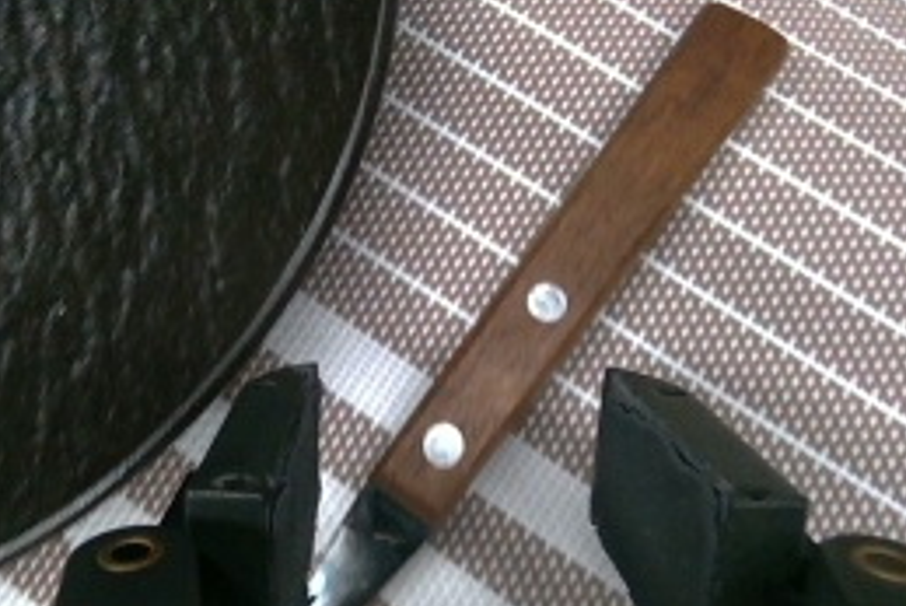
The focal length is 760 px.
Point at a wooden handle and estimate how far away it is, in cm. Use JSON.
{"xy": [571, 278], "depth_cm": 12.3}
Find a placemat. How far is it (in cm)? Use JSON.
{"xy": [869, 211], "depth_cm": 13.0}
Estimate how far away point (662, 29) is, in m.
0.137
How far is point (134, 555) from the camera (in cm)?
7.0
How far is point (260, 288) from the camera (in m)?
0.109
